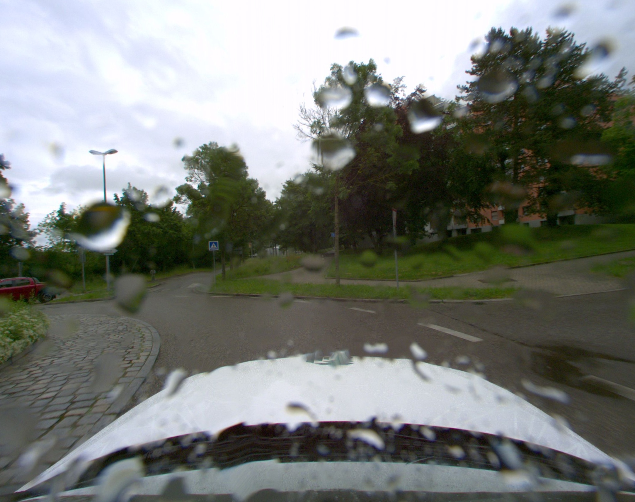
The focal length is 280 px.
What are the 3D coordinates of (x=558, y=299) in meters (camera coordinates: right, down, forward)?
(6.62, 1.32, 7.62)

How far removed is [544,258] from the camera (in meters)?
14.7

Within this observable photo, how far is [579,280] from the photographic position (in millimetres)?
9917

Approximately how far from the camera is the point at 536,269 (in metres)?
12.9

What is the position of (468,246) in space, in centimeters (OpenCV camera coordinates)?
(1475, -44, 2733)

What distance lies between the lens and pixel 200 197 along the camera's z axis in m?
22.0

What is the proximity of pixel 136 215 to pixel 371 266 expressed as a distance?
97.5 ft

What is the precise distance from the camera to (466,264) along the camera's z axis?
47.9 feet

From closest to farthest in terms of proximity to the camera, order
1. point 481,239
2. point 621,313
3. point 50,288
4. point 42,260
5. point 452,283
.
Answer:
point 621,313 < point 452,283 < point 50,288 < point 481,239 < point 42,260

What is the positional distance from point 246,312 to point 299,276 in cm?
1112

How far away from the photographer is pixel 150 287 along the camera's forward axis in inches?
982

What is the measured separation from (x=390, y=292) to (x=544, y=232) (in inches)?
983

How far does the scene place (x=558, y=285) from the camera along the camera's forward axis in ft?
30.9

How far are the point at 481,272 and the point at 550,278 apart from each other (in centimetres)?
303

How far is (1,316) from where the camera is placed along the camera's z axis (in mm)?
5618

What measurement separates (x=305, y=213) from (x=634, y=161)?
4194 cm

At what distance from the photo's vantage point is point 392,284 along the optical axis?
1257 centimetres

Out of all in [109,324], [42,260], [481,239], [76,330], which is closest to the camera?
[76,330]

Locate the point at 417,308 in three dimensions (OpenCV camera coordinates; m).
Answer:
(2.70, 1.53, 7.58)

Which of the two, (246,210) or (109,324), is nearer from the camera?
(109,324)

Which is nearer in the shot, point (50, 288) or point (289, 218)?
point (50, 288)

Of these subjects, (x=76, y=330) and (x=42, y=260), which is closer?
(x=76, y=330)

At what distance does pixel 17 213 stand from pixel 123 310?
979 inches
